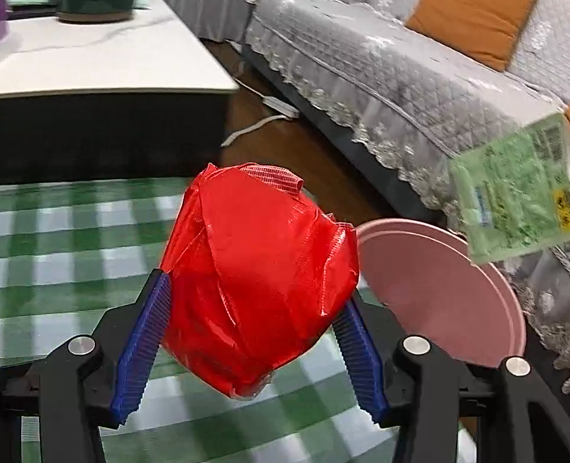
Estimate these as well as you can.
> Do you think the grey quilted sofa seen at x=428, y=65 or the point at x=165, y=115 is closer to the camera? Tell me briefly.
The point at x=165, y=115, by the look of it.
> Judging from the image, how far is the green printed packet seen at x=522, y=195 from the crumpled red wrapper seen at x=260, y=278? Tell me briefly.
Best guess: 248 mm.
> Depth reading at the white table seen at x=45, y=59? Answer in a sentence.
It's about 289 mm away.
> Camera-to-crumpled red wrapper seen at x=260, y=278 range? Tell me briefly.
Roughly 100 mm from the viewpoint.
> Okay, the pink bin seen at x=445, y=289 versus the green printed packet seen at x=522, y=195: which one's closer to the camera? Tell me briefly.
The green printed packet, it seems.
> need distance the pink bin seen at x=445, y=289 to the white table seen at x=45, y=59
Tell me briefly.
roughly 576 mm
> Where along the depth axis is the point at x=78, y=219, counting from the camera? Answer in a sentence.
The point at x=78, y=219 sits about 280 mm away.
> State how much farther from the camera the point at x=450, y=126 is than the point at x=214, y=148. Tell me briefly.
315 mm more distance.
